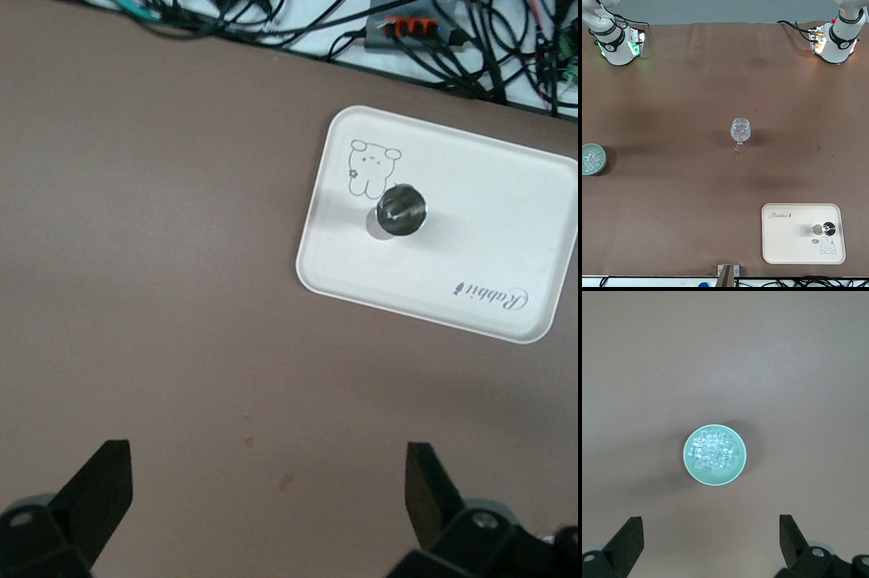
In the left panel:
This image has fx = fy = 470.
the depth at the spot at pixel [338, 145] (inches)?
21.4 in
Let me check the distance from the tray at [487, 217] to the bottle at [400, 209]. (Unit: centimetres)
17.0 cm
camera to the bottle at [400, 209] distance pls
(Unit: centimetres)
43.0 cm
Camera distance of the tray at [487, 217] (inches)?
21.3 in
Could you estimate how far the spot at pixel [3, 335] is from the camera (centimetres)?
57.0 cm
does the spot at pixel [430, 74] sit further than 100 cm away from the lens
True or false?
false
